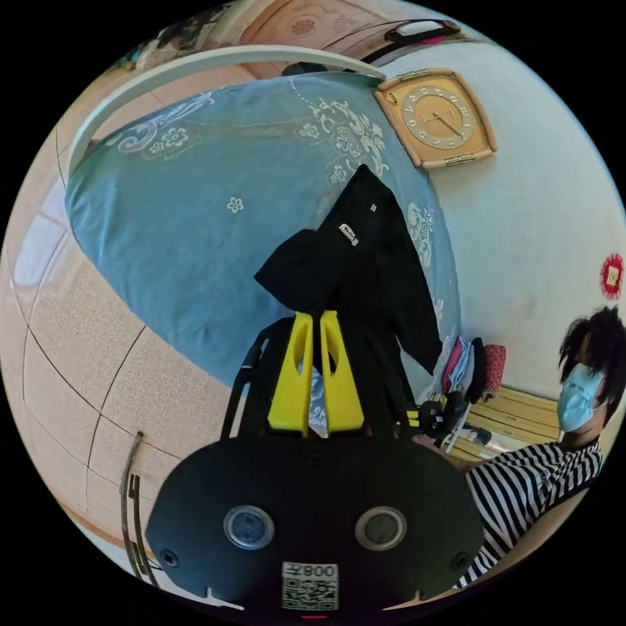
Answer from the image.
For the surface at (197, 180) versus the surface at (430, 235), closer to the camera is the surface at (197, 180).
For the surface at (413, 237) versus the surface at (254, 211), closer to the camera is the surface at (254, 211).
For the surface at (274, 238) versus the surface at (169, 282), closer to the camera is the surface at (169, 282).
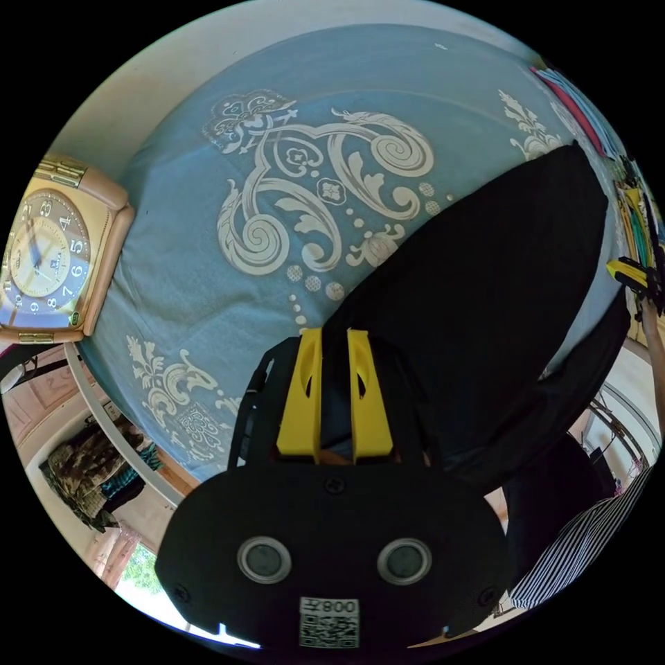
For the surface at (404, 185) versus the surface at (222, 244), closer to the camera is the surface at (404, 185).
